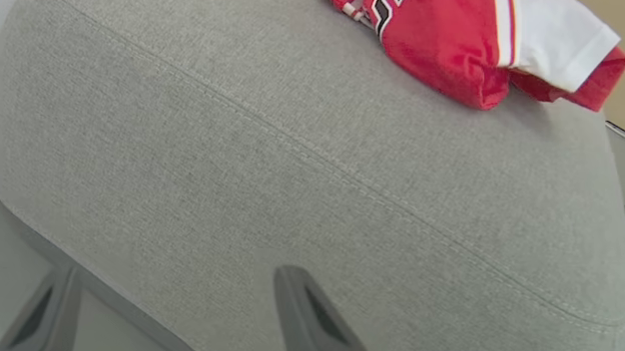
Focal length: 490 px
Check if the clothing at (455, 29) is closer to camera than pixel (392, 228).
Nope
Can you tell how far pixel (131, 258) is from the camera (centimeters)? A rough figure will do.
Looks like 39 cm.
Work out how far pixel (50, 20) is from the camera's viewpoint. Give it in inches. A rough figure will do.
It's 14 in away.
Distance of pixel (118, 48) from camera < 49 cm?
Yep
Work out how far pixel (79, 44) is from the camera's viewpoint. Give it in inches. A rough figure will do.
Its depth is about 14 in.
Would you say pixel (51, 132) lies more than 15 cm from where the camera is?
Yep
